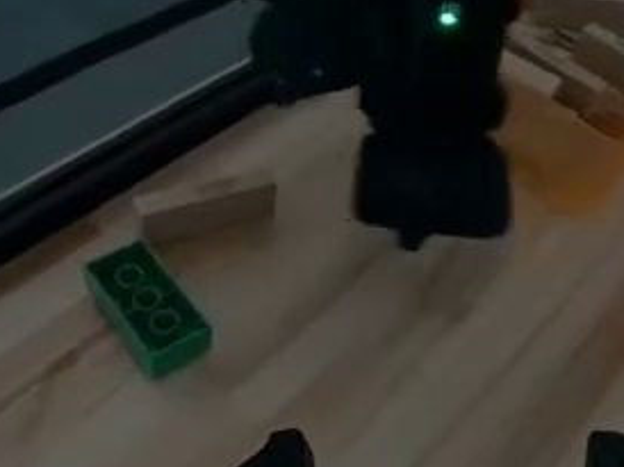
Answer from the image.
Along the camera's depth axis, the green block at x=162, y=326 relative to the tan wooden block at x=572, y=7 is closer.
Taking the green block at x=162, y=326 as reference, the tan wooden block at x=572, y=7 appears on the right side in the photo.
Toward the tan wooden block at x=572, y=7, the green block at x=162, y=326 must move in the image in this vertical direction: up.
